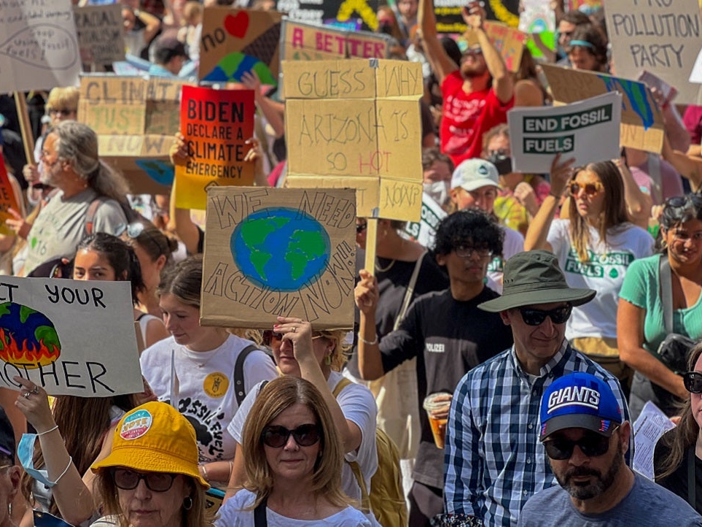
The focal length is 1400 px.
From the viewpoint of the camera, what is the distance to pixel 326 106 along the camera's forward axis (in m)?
6.85

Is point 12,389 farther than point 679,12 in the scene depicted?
No

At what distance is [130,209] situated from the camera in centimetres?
825

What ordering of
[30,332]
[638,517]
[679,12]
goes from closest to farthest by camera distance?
1. [638,517]
2. [30,332]
3. [679,12]

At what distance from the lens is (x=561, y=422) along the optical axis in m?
4.04

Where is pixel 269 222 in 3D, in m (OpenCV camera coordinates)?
(-0.32, -0.16, 5.47)

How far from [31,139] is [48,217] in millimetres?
1824

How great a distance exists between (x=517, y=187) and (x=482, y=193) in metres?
0.70

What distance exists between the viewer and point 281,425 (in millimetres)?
4493

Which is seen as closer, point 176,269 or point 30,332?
point 30,332

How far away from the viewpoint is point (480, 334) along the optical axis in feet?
21.1

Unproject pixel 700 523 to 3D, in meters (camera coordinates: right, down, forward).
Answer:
(1.00, 0.74, 4.01)

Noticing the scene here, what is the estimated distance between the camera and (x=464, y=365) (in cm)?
643

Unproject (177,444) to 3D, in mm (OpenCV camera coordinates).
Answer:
(-537, 559, 4324)

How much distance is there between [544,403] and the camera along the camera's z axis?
13.6 ft

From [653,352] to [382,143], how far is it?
1.66 m

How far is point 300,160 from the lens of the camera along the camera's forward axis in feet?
22.4

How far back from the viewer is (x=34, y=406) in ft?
15.5

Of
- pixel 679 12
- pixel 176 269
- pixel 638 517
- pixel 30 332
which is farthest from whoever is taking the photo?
pixel 679 12

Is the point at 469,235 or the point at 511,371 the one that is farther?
the point at 469,235

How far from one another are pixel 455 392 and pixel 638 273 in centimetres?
195

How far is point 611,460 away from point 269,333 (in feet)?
6.69

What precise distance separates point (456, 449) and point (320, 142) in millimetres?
2147
